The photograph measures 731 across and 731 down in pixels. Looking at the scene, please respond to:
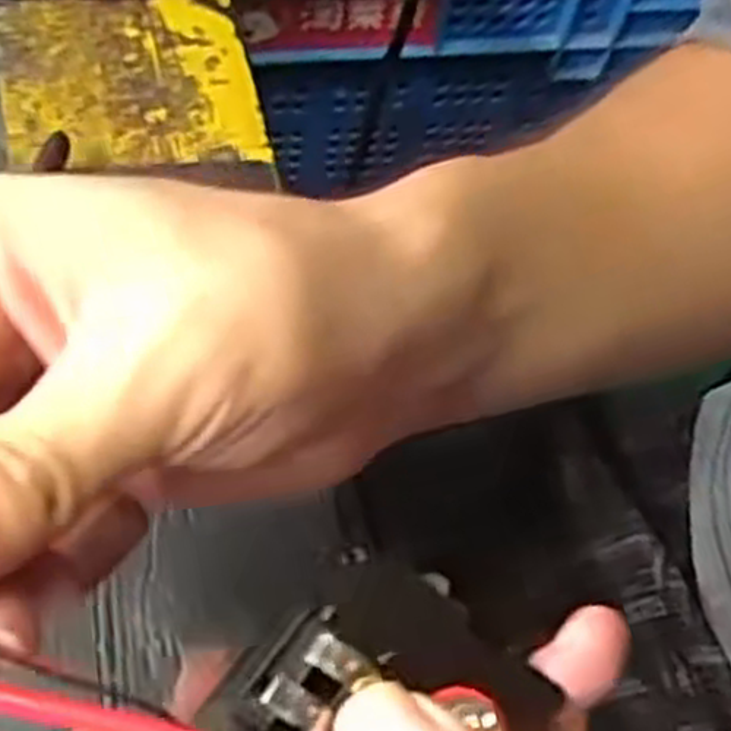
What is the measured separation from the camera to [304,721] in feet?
0.565

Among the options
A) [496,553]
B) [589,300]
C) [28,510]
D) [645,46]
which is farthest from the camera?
[645,46]

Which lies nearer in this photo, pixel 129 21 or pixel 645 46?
pixel 129 21

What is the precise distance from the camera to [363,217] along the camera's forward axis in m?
0.219

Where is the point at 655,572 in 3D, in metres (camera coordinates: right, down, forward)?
(0.099, 0.071, 0.383)

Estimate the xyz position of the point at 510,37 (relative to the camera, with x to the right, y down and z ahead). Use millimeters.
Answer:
(99, -226, 763)

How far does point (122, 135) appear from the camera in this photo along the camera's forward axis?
1.249 feet

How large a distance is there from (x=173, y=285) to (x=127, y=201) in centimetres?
2.3

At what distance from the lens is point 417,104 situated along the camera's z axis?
0.813 m

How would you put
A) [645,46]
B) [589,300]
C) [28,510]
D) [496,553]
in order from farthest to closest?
[645,46]
[496,553]
[589,300]
[28,510]

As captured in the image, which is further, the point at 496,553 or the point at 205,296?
the point at 496,553

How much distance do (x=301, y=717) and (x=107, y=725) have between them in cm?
3.1

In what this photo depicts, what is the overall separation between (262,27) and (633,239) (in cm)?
49.5

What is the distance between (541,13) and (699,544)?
1.508ft

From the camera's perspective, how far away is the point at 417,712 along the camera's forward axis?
6.72 inches

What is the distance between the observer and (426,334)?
219 millimetres

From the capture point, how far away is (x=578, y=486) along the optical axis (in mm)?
402

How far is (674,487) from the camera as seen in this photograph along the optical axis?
437mm

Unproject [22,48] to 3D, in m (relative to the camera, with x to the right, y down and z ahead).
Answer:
(-0.128, -0.118, 0.400)

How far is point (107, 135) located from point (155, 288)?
0.210 m

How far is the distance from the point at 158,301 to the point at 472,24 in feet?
2.005

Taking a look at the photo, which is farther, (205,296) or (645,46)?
(645,46)

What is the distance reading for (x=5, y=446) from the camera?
170 millimetres
